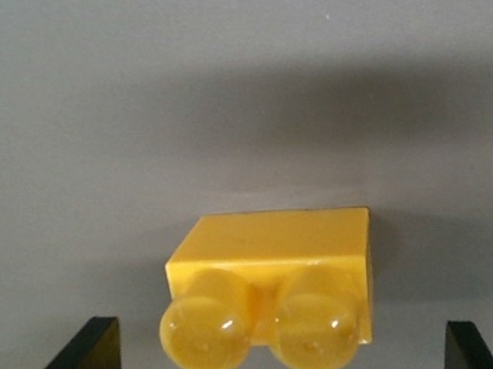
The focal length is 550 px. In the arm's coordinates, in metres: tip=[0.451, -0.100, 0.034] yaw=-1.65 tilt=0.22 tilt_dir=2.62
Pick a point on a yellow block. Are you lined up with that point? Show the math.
Yellow block: pixel (278, 279)
Where the gripper would land: (284, 331)
Error right in the picture ≈ -0.003 m
Error up in the picture ≈ 0.011 m
Picture right, in the arm's axes = (cos(yaw), sin(yaw)) = (cos(-1.65), sin(-1.65)) = (-0.079, -0.997)
Picture up, in the arm's axes = (-sin(yaw), cos(yaw)) = (0.997, -0.079)
Move = error right · picture right + error up · picture up = -0.003 · (-0.079, -0.997) + 0.011 · (0.997, -0.079) = (0.011, 0.002) m
New position = tip + move = (0.451, -0.100) + (0.011, 0.002) = (0.462, -0.098) m
Length of the move = √(0.011² + 0.002²) = 0.011 m
Lined up (within 0.02 m)? 0.011 < 0.02, so yes
